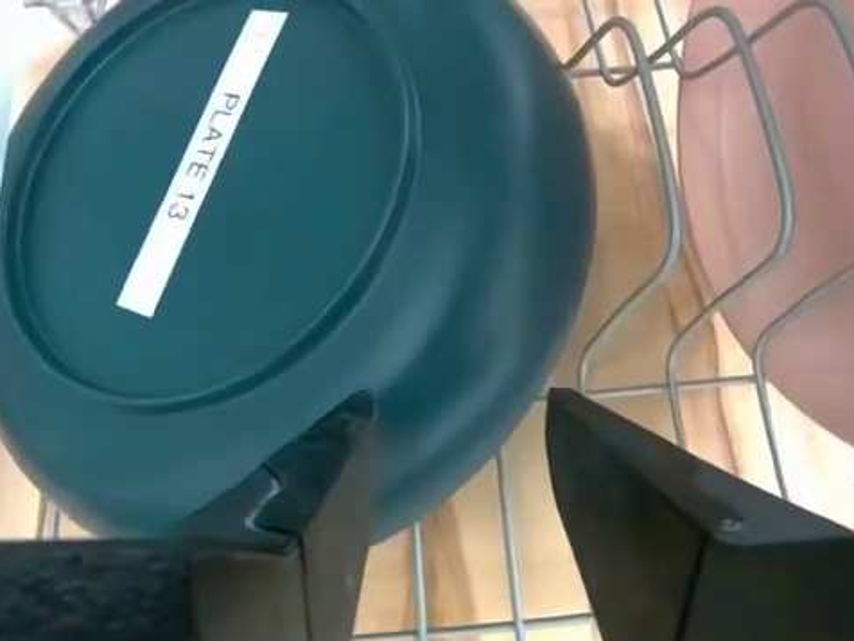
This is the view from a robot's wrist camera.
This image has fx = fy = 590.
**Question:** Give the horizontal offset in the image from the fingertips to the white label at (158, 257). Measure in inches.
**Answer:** left by 2.9 in

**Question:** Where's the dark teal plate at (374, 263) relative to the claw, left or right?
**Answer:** left

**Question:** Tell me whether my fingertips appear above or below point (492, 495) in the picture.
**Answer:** above

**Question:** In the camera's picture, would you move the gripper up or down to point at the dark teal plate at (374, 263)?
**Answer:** up

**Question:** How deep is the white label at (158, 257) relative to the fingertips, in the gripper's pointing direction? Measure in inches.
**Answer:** ~1.5 in

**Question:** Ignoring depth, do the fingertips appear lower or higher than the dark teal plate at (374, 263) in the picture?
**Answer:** lower

